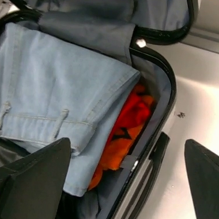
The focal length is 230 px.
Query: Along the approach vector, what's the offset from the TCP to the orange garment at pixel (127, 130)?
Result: 13.5 centimetres.
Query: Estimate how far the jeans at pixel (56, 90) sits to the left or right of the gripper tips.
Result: Left 12.5 centimetres.
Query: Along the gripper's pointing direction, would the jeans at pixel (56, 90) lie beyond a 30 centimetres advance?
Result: No.
